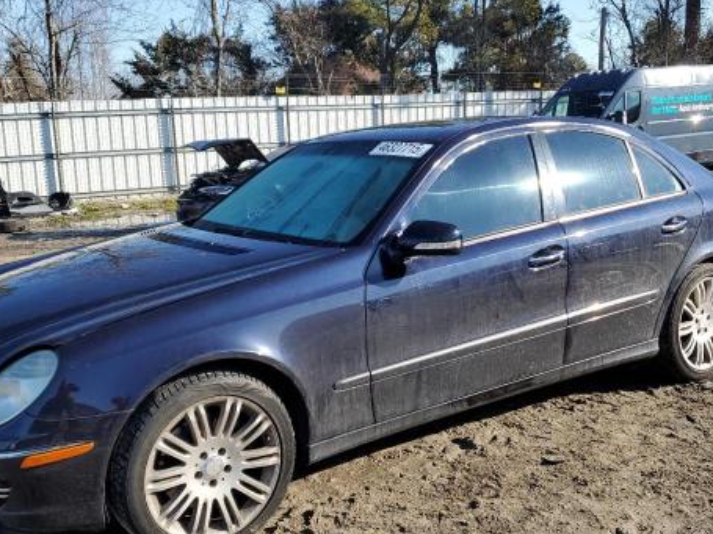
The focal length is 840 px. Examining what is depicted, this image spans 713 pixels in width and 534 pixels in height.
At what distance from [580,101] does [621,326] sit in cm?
1402

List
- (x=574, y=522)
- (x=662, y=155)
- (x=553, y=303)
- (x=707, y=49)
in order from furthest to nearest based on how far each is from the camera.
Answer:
(x=707, y=49) > (x=662, y=155) > (x=553, y=303) > (x=574, y=522)

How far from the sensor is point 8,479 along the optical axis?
9.49 feet

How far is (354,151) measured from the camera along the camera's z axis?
14.4 ft

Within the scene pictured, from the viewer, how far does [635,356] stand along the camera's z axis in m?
4.70

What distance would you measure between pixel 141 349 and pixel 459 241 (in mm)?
1437

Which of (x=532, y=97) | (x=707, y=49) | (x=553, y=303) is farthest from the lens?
(x=707, y=49)

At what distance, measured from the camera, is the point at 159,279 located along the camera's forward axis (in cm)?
351

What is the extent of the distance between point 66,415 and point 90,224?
13.4 metres

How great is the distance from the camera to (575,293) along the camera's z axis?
431 cm

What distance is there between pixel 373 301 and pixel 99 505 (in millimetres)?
1369

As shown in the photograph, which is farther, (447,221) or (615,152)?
(615,152)

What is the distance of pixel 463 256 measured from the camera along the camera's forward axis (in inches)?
154

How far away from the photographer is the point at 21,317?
326 centimetres

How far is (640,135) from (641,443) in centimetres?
185

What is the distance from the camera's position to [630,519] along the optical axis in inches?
136

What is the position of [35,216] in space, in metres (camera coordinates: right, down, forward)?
(-6.37, -0.99, 16.57)

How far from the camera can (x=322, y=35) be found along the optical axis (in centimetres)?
4249

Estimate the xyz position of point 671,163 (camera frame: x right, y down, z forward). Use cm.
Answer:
(184, -60, 499)

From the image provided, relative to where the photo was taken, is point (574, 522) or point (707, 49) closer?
point (574, 522)

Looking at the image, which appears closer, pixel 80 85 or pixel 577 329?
pixel 577 329

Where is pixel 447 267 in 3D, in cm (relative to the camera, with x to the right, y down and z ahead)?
(41, 0, 384)

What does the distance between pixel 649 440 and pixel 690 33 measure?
31819 mm
